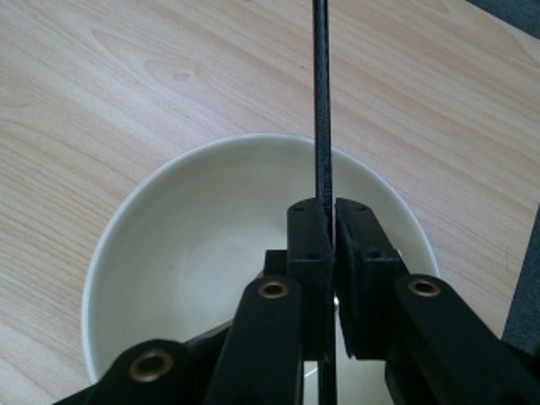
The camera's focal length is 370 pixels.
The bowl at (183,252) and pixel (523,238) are 20.2 cm apart.
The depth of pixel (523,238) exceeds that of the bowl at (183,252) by 3.9 cm.
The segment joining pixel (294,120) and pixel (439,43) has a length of 13.2 cm.
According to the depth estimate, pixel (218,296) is 18.6 cm from the camera.
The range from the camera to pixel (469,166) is 22.8 cm.
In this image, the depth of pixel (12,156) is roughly 20.3 cm.
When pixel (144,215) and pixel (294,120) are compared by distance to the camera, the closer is pixel (144,215).
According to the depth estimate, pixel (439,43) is 26.0 cm from the camera.
